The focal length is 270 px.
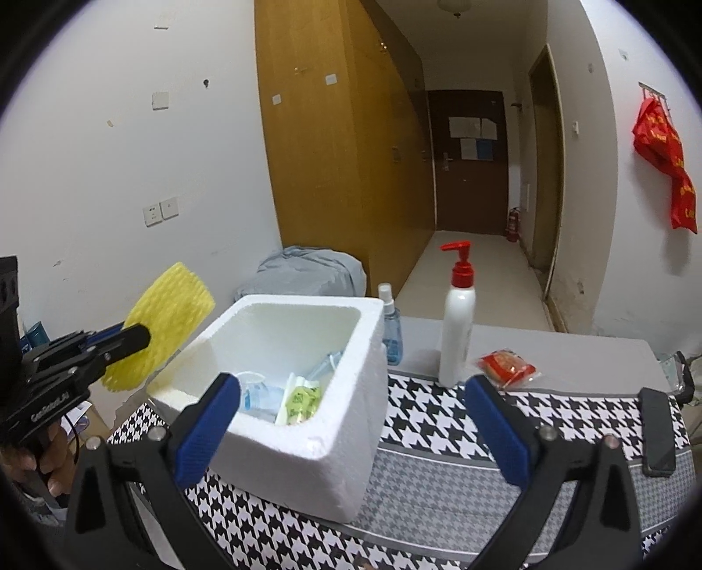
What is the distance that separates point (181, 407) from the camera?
15.7 cm

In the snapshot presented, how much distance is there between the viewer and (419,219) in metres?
2.68

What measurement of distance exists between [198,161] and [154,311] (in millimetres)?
1239

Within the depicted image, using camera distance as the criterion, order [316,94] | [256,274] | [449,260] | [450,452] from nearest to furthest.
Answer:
[450,452], [316,94], [256,274], [449,260]

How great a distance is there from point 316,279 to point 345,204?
443mm

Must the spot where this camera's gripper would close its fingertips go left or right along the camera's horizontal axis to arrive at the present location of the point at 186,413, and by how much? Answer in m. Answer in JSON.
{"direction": "left", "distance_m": 0.060}

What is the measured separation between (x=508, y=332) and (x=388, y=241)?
144.6 cm

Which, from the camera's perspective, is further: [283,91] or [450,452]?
[283,91]

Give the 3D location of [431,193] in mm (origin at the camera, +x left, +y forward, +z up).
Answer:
(-1076, 3305, 1412)

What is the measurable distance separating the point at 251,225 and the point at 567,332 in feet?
6.64

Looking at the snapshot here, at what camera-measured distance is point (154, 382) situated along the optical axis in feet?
0.59

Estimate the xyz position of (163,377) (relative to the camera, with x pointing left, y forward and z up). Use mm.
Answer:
(167, 188, -70)

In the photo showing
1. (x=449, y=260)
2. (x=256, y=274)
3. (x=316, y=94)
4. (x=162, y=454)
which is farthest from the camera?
(x=449, y=260)

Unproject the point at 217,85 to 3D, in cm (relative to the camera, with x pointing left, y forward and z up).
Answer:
(70.7, 94.8, 112.3)

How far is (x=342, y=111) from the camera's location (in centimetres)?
112.5

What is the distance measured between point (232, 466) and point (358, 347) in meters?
0.15

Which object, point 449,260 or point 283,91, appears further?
point 449,260

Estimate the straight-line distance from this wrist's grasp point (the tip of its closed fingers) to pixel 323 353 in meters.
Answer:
0.17

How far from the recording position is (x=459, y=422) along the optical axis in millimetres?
298

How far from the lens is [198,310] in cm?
16.6

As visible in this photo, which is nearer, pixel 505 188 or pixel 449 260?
pixel 449 260

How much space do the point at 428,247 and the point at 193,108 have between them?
9.190 ft

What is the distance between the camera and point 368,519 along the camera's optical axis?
0.668 feet

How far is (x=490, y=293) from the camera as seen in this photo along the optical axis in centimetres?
203.5

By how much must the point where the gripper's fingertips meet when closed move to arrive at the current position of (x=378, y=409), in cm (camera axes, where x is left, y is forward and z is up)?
(-2.7, 13.4, -8.0)

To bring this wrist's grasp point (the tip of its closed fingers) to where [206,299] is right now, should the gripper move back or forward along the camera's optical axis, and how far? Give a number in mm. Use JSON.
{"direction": "forward", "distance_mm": 46}

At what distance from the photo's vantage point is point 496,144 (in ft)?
9.03
